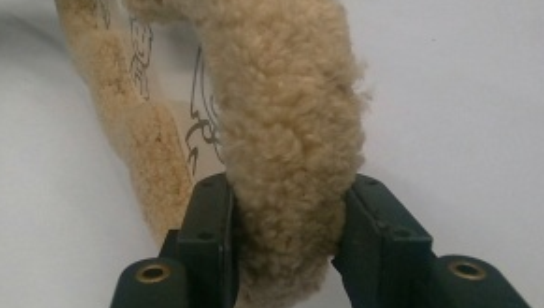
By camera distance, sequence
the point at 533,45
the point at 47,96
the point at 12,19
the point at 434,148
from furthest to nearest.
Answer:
the point at 12,19 > the point at 533,45 > the point at 47,96 > the point at 434,148

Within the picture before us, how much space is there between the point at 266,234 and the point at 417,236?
0.03 m

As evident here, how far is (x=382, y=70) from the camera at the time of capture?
0.897 ft

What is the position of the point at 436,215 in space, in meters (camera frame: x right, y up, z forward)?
(0.077, -0.029, 0.192)

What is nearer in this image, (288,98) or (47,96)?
(288,98)

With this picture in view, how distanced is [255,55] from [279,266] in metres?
0.05

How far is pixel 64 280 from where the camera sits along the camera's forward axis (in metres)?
0.17

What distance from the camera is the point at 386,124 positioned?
0.24 meters

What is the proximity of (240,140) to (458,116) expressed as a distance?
19.0cm

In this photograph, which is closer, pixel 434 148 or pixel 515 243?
pixel 515 243

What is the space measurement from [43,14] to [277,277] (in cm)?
34.1

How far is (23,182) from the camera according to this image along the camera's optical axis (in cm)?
20.7

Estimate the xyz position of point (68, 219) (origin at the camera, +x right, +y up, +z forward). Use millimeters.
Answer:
(-99, -32, 190)

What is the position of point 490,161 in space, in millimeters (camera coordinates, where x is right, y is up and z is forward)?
(113, -4, 216)

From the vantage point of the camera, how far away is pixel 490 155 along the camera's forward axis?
21.9 centimetres

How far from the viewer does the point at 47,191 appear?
20.3 cm

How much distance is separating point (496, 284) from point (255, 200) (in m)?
0.05

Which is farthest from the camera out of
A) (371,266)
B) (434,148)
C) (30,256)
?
(434,148)

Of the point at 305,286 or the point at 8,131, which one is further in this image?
the point at 8,131

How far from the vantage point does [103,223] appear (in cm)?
18.9

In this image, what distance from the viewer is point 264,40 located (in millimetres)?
87

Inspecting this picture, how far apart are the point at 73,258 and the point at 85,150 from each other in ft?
0.23

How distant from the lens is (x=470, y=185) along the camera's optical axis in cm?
20.4
